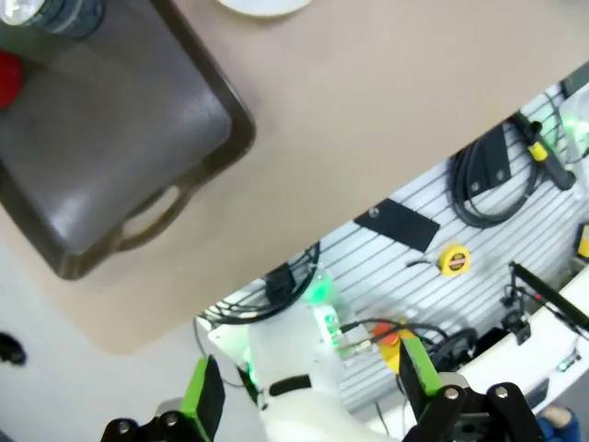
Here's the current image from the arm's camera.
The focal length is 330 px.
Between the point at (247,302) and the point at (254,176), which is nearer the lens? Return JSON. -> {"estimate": "point at (254,176)"}
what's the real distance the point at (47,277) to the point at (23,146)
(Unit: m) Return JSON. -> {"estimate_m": 0.156}
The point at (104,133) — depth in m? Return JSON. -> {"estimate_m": 0.284}
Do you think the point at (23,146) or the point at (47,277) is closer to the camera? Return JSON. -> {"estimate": "point at (23,146)"}
